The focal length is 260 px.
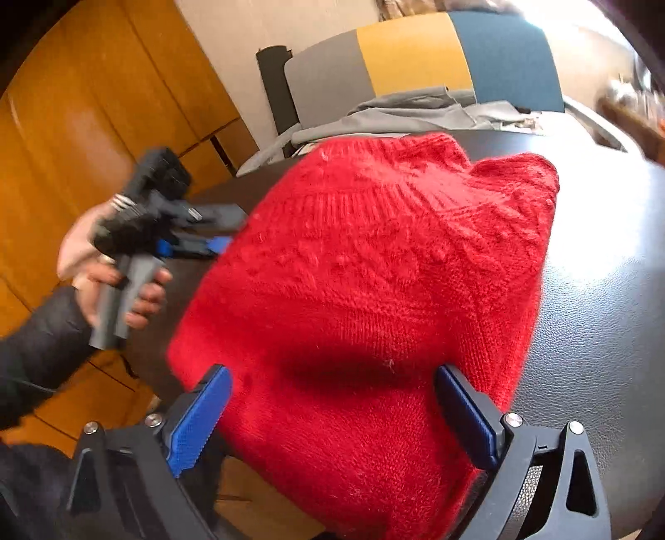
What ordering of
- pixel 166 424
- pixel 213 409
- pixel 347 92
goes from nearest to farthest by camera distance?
1. pixel 166 424
2. pixel 213 409
3. pixel 347 92

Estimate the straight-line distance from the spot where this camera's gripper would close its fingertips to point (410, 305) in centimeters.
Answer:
4.9

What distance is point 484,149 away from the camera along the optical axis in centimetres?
30.0

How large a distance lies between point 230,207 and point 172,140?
115.5cm

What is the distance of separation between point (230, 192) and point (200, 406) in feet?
2.022

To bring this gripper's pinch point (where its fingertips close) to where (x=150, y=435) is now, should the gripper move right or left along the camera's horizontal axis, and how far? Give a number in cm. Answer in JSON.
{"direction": "left", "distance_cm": 5.7}

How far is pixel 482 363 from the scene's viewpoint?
0.310 feet

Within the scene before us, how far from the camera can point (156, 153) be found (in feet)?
0.620

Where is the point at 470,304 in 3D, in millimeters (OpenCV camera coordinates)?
(61, 6, 100)

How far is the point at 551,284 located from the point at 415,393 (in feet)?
0.467

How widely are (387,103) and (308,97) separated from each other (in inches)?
16.05

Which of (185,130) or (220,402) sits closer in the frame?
(220,402)

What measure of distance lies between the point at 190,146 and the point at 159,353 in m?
1.247

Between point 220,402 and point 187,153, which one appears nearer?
point 220,402

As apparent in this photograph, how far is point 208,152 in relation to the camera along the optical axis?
1.107 m

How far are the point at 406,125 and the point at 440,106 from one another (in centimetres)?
19.0

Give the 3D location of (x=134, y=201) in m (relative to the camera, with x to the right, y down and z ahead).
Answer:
(-0.190, -0.088, 0.180)

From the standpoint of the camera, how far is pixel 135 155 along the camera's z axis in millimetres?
789

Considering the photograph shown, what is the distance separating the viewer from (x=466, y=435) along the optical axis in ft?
0.238

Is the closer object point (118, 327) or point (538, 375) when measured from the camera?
point (538, 375)

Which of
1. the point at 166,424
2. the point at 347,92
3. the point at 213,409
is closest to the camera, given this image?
the point at 166,424

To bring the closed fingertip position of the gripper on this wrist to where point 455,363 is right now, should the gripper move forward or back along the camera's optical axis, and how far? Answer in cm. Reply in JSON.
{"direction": "back", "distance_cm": 2.7}

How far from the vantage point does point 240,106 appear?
1.259 meters

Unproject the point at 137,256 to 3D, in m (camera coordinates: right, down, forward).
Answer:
(-0.199, -0.036, 0.205)

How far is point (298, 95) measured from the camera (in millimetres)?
925

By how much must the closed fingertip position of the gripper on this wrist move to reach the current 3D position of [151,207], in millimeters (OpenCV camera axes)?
(-171, -116, 58)

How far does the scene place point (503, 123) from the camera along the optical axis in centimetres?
51.7
